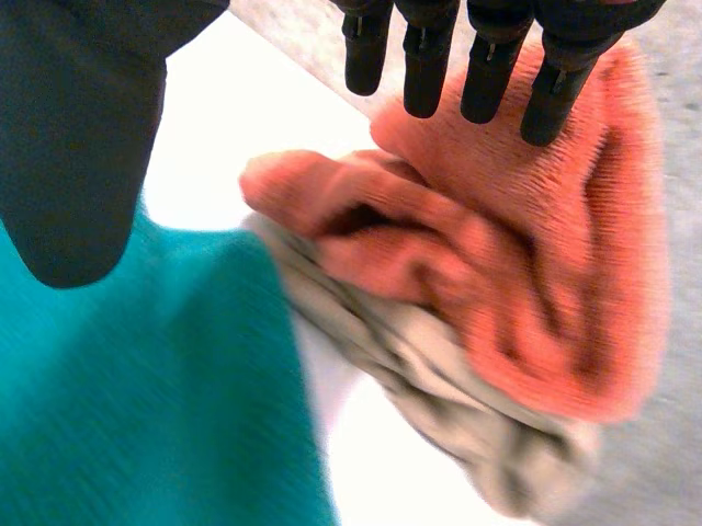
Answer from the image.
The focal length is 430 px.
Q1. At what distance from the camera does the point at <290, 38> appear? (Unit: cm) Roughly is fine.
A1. 57

